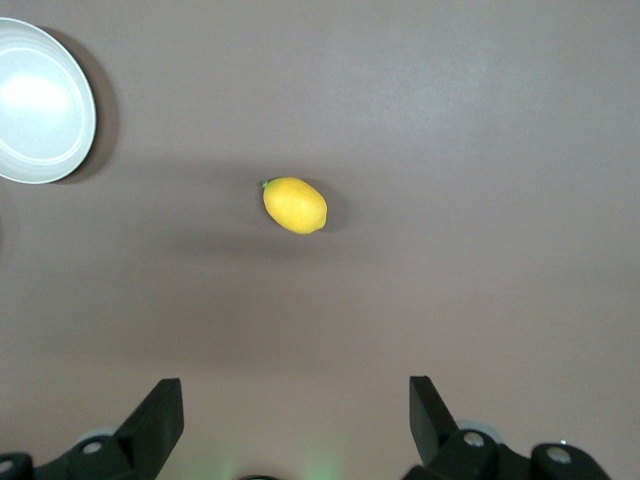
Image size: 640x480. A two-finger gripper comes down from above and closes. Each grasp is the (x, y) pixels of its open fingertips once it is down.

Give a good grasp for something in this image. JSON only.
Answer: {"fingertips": [[263, 208], [330, 198]]}

